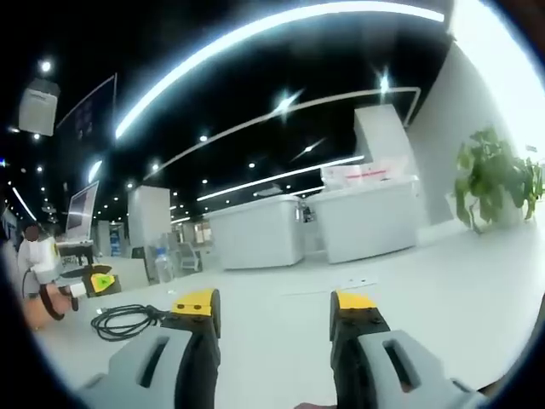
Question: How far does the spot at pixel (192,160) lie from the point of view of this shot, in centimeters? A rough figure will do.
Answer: 394 centimeters

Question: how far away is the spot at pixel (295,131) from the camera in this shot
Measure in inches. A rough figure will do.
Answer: 138 inches

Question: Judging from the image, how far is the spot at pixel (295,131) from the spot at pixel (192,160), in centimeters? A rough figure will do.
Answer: 254 centimeters

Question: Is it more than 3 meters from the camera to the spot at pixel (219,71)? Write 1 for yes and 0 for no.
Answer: 0

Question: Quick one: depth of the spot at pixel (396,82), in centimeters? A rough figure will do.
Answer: 193 centimeters

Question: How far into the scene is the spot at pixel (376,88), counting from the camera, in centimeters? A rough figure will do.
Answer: 216 centimeters

